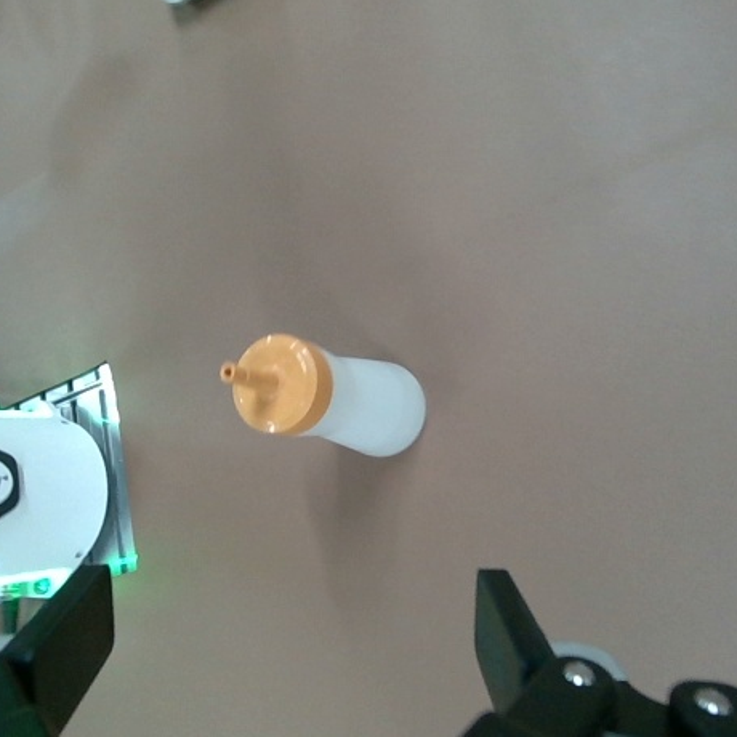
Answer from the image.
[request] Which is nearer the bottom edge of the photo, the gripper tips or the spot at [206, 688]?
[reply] The spot at [206, 688] is closer to the bottom edge than the gripper tips.
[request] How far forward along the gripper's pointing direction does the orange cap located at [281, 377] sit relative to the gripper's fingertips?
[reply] Close to 166 mm.
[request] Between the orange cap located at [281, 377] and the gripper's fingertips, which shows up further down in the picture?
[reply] The gripper's fingertips are further down in the picture.
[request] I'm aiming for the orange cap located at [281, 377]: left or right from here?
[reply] My answer: left.
